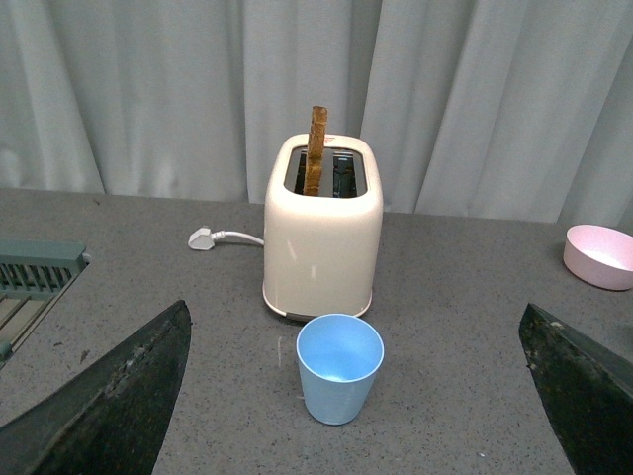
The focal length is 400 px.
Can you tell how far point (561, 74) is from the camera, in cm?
Around 57.6 cm.
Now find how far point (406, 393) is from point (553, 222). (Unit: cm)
Around 50.8 cm.
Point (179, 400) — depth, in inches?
Around 15.1 in.
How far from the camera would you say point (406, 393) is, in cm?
Around 40.5 cm.
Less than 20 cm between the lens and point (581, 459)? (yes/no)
Yes.
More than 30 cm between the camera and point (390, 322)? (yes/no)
Yes.
